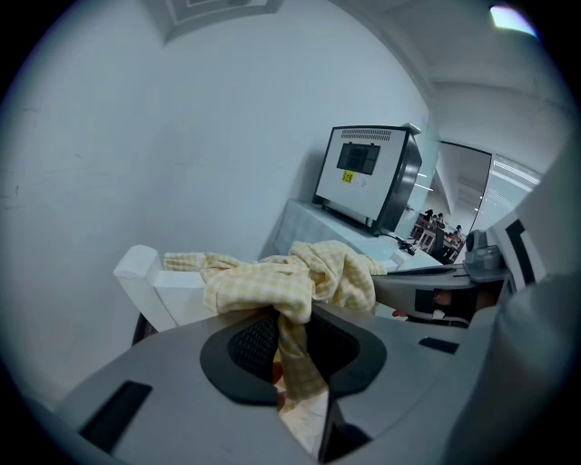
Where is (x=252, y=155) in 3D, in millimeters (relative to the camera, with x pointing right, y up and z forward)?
(-210, 439, 694)

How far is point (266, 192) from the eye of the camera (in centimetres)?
82.5

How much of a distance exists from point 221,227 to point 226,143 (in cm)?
49.8

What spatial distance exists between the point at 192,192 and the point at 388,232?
1.12 meters

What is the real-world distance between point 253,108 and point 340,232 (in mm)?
775

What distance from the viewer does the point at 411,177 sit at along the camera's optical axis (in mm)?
525

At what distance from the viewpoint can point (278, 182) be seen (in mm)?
820

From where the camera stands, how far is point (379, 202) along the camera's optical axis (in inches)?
19.78

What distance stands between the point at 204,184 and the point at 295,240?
1.976 ft

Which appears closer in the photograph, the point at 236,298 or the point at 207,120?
the point at 236,298

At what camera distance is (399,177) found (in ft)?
1.45

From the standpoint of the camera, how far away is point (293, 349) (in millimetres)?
85

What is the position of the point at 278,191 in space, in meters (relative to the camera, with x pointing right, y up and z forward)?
(-0.076, 0.272, 0.847)

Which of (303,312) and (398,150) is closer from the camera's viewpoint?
(303,312)

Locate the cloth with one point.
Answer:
(290,277)

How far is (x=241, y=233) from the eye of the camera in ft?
2.92

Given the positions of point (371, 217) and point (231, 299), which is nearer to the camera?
point (231, 299)

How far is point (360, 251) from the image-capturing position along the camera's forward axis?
418 millimetres
